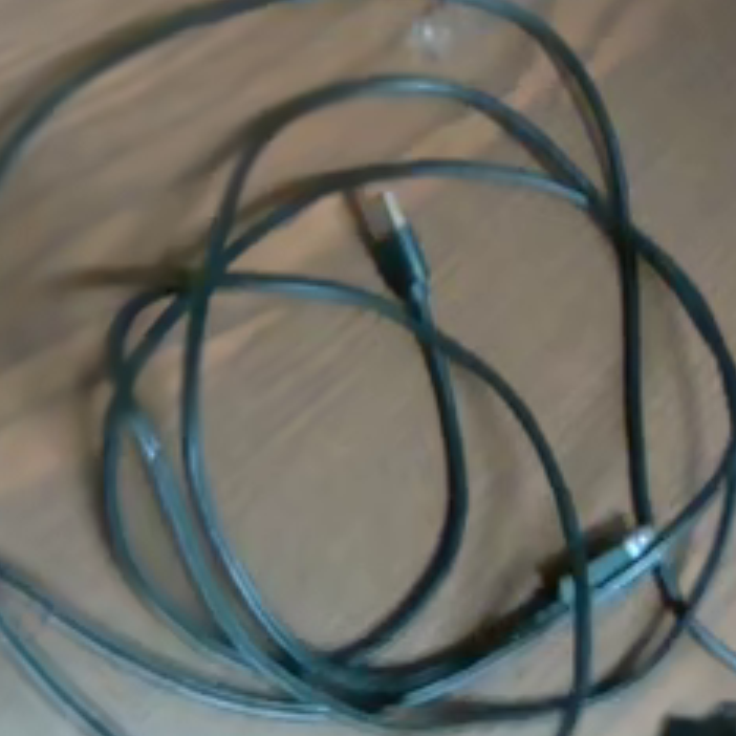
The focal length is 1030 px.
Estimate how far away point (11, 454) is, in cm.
27.0
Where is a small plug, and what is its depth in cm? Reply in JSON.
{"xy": [388, 237], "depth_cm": 31.2}
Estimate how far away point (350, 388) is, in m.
0.31
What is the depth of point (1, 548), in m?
0.27
